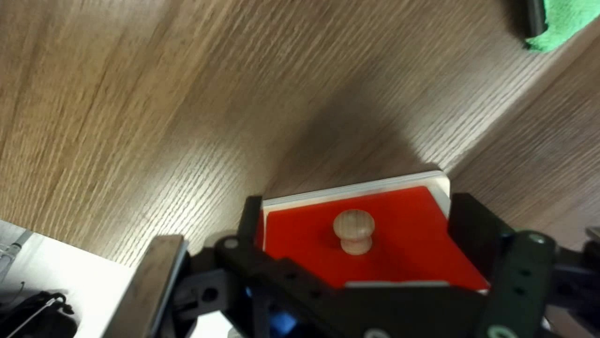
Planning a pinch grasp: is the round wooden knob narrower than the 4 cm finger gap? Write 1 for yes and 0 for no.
1
